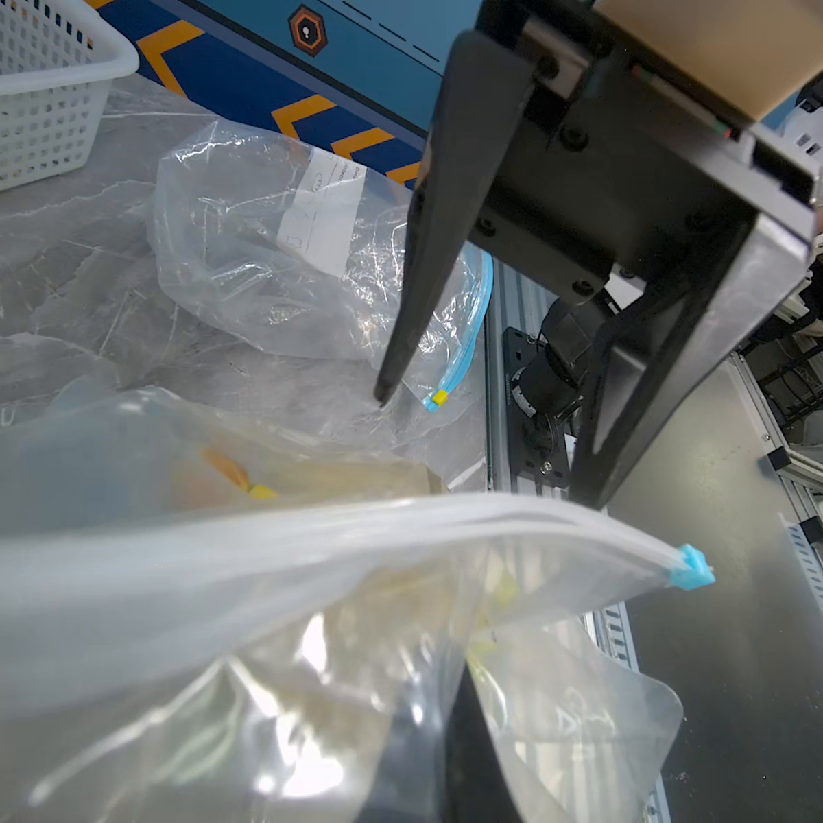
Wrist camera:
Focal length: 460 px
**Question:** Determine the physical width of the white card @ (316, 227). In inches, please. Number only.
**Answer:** 1.9

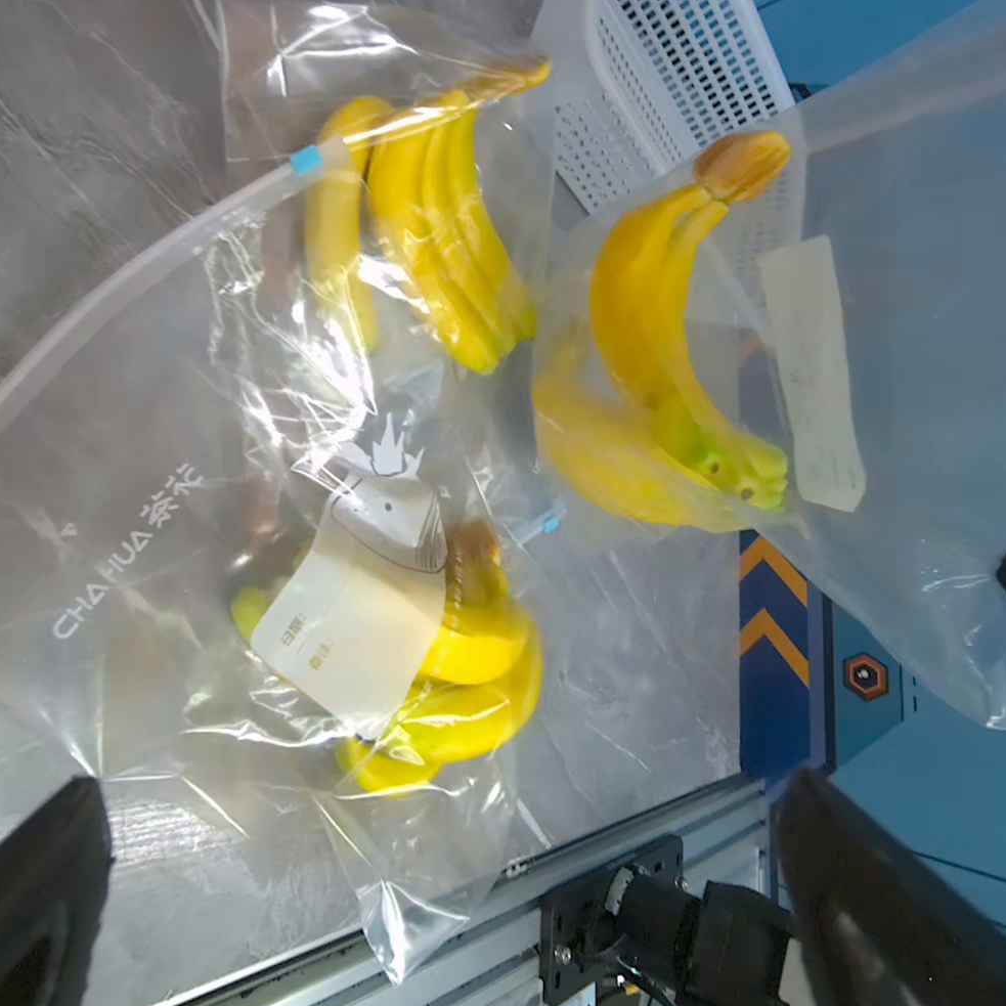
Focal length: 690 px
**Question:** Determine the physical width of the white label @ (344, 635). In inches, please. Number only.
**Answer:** 2.8

